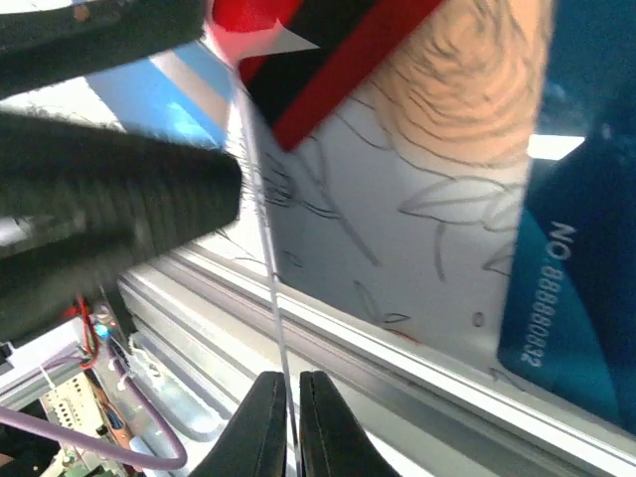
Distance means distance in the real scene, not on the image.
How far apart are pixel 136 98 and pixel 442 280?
0.364 feet

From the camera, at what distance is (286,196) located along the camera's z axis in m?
0.100

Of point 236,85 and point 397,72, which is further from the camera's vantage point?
point 236,85

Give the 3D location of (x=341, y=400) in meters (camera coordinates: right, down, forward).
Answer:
(0.004, 0.029, 0.076)

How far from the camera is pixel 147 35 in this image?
0.086m

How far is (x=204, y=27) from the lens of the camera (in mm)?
89

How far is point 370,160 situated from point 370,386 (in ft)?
0.217

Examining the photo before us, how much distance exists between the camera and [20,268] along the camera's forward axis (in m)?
0.061

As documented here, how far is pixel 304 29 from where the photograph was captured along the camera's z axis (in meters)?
0.075

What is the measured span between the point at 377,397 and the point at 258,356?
5.5cm

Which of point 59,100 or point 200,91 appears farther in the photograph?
point 59,100

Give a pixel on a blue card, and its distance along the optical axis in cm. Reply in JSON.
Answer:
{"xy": [603, 248], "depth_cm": 5.6}

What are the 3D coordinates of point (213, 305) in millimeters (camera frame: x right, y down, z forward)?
(-43, 27, 172)

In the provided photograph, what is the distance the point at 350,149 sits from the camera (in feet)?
0.262

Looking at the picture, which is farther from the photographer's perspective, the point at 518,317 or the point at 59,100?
the point at 59,100

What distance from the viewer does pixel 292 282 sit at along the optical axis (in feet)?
0.379

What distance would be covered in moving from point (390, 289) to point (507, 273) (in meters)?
0.026

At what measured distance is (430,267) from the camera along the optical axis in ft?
0.259
